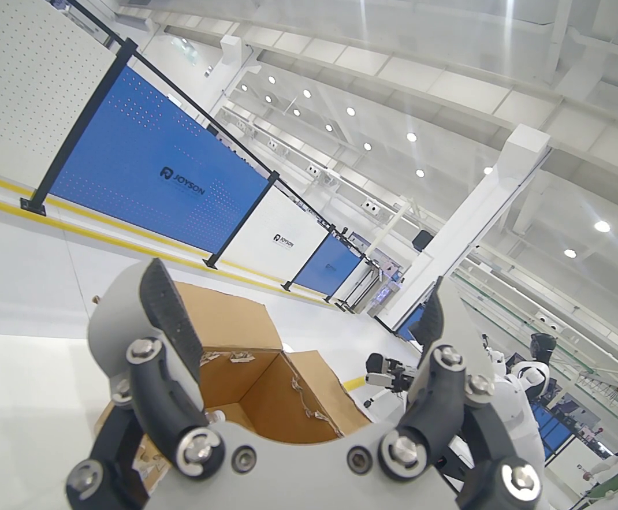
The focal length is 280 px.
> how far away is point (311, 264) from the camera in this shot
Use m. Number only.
4.060
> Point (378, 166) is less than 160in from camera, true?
No
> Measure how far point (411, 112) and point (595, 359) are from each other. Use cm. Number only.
872.5
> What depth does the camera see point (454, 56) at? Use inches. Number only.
259.1
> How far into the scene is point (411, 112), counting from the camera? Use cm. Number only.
823.6
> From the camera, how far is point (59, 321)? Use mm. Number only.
1163
